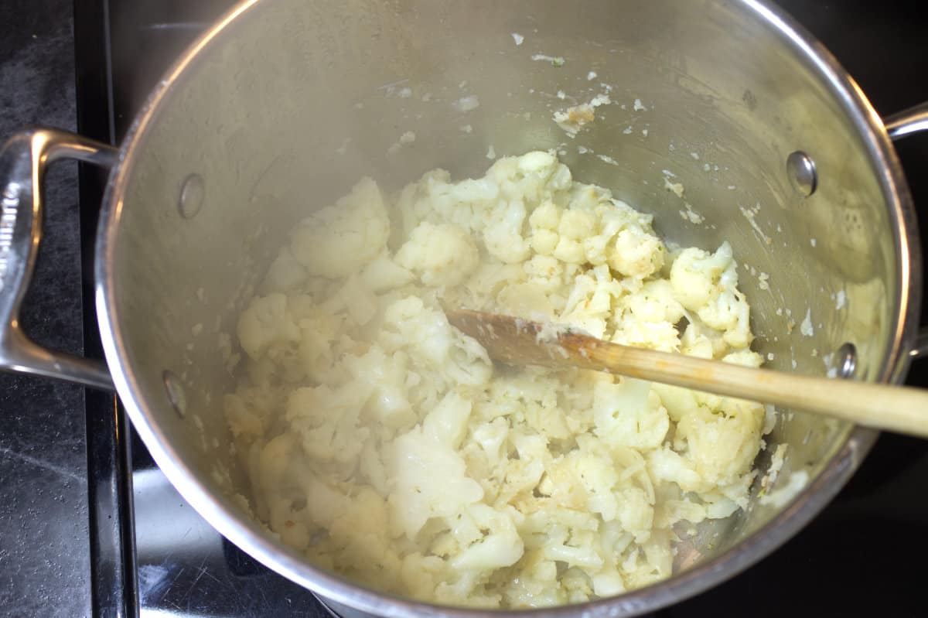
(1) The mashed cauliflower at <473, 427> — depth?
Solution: 43.1 centimetres
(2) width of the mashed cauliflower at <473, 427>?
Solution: 22.0 centimetres
